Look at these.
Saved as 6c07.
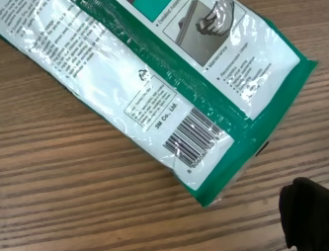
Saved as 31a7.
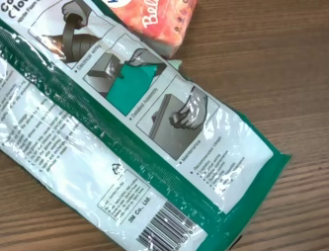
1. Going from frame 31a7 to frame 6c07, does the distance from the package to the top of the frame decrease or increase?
decrease
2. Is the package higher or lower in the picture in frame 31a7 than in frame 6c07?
lower
